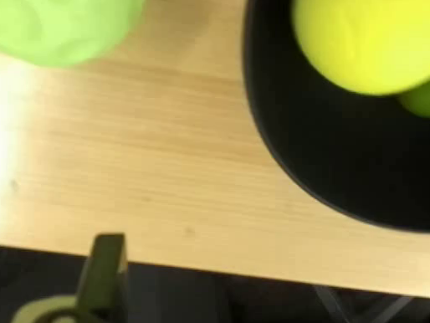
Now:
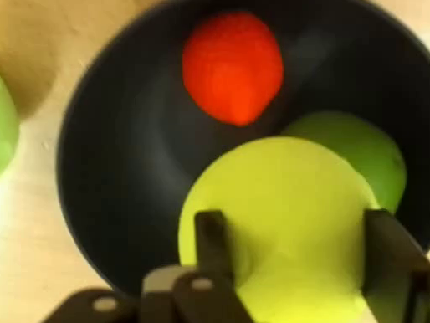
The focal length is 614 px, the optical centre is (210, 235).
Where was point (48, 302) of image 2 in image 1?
[147, 216]
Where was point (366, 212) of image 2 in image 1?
moved
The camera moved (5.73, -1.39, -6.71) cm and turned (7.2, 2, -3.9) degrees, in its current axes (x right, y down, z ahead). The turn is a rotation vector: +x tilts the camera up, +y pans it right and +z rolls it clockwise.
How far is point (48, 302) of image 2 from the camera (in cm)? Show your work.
In image 1: (147, 216)
Lens distortion: small
With the camera's turn undone = (147, 216) rotated by (-7.2, -2, 3.9) degrees = (124, 288)
Disparity in x = 124 - 48 = 76 px
Pixels from centre = 124 - 210 = -86 px
Depth = (focal length * move right - pixels from centre * move ahead) / disparity = (614 * 5.73 - (-86) * (-6.71)) / 76 = (3518.22 - 577.06) / 76 = 2941.16 / 76 = 38.7 cm
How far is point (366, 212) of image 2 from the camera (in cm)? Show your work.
In image 1: it moved, so can't triangulate
Estimated depth ~ 16.9 cm
